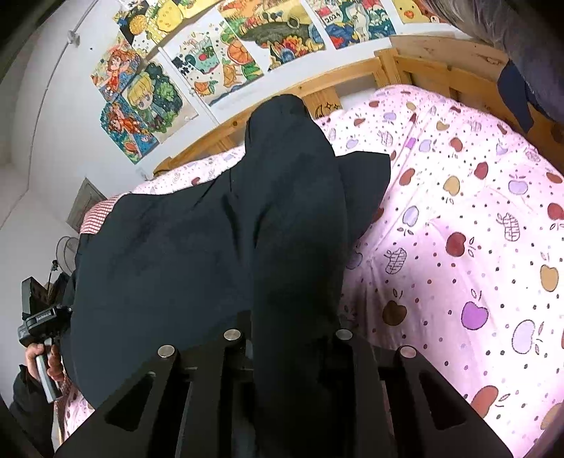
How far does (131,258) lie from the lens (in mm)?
177

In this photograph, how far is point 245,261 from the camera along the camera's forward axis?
155 millimetres

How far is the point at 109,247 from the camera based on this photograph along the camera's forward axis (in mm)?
184

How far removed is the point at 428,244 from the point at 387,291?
0.04 metres

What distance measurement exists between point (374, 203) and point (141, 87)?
1027 millimetres

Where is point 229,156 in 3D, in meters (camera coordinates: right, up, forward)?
(-0.093, 0.139, 0.354)

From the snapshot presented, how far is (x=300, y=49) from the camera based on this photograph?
0.55m

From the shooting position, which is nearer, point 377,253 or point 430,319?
point 430,319

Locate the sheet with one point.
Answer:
(475,229)

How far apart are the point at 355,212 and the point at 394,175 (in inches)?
2.61

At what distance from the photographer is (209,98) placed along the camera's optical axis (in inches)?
27.62

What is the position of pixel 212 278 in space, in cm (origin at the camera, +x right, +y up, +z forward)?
(-5.2, -3.0, 15.3)

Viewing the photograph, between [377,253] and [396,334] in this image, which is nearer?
[396,334]

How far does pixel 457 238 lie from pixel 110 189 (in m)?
1.57

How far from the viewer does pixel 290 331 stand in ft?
0.28

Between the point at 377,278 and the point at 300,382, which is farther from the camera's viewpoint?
the point at 377,278

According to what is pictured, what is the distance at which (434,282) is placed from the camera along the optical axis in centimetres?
11.3

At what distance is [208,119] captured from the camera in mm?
774
